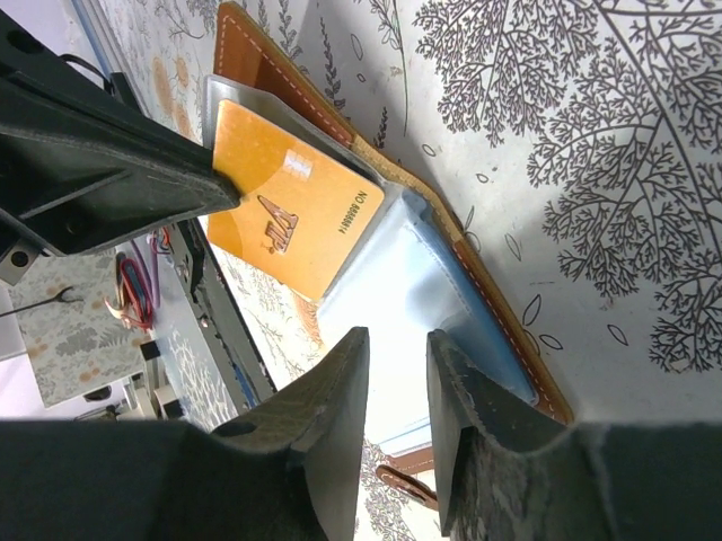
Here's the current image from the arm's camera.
The spot at 45,122 is how far from the camera?
[A] 8.4 centimetres
[B] 29.8 centimetres
[C] 56.0 centimetres
[D] 15.8 centimetres
[D]
Find how much deeper the spot at 388,161 is than the spot at 592,40 in this image.
[A] 17.9 centimetres
[B] 5.7 centimetres
[C] 10.1 centimetres
[D] 3.2 centimetres
[B]
From the camera's point of view, is the spot at 109,339 or the spot at 424,414 farther away?
[A] the spot at 109,339
[B] the spot at 424,414
[A]
Could you figure out which of the spot at 640,393 and the spot at 121,381 is farther away?
[A] the spot at 640,393
[B] the spot at 121,381
[B]
Can you estimate how far the spot at 640,393 is from the spot at 592,40?
[A] 4.7 centimetres
[B] 1.9 centimetres
[C] 3.0 centimetres
[D] 7.5 centimetres
[D]
